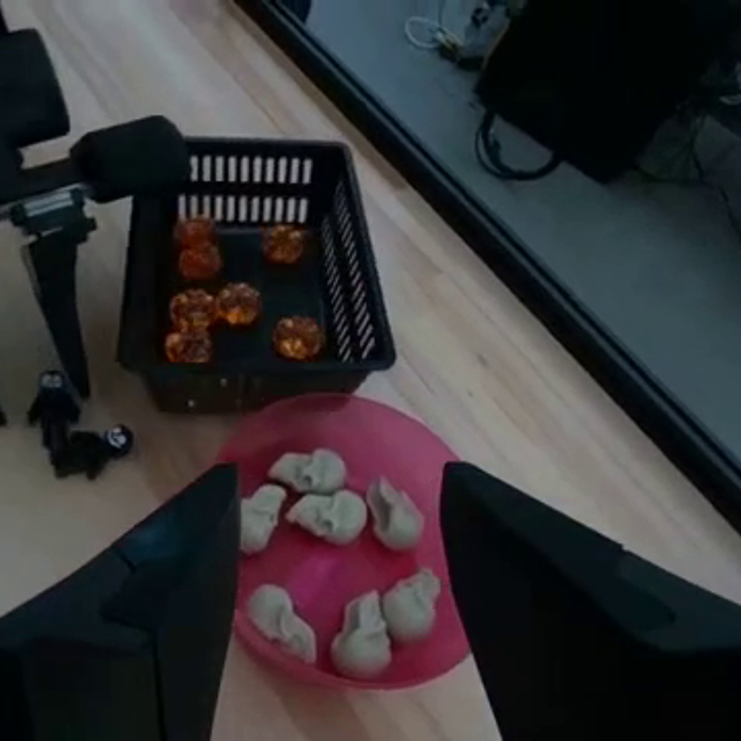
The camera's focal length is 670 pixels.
1. Moving sideways, through which edge could the black trinkets at (x=81, y=445) leave the frame only after the longer trip: right or left?
right
2. If the black trinkets at (x=81, y=445) were slid straight up to the top edge of the photo, would it still be in the left half?
yes
